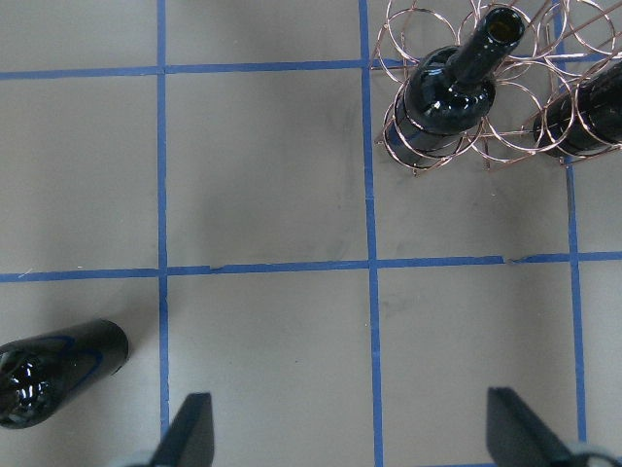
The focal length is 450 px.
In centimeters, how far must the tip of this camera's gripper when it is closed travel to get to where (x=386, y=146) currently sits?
35.9

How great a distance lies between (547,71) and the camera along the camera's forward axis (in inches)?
21.07

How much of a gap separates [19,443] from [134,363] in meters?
0.161

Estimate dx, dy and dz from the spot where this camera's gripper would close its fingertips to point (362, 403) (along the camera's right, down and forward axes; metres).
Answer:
(0.043, 0.139, 0.358)

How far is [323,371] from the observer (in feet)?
1.703

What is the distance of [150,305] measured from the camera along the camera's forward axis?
52.0 cm

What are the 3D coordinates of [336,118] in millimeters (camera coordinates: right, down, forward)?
(24, -132, 530)

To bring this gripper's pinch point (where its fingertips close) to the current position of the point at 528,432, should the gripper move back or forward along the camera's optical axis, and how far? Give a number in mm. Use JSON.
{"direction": "back", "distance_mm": 42}

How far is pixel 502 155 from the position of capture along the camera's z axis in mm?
529

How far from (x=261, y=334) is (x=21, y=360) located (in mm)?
237

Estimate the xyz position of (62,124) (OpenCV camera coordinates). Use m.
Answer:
(-0.299, -0.125, 0.527)

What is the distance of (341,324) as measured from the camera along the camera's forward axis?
521 mm

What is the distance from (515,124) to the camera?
1.744 ft

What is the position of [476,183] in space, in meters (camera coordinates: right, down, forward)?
(0.188, -0.055, 0.529)

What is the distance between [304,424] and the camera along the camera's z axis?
1.695ft

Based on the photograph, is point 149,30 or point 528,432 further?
point 149,30

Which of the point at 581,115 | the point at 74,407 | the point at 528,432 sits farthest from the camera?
the point at 74,407

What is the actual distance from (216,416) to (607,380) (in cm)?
45.8

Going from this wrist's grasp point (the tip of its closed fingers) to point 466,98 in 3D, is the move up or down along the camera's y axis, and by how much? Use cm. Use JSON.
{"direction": "up", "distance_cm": 16.3}

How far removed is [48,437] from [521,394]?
54.9 centimetres

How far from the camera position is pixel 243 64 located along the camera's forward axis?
0.532 m

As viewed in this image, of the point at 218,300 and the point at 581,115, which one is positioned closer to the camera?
the point at 581,115

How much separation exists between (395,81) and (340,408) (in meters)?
0.387

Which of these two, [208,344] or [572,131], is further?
[208,344]

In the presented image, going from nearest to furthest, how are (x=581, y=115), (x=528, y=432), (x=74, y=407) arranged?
(x=528, y=432), (x=581, y=115), (x=74, y=407)

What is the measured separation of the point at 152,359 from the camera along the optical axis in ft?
1.699

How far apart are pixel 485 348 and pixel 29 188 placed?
56.4 centimetres
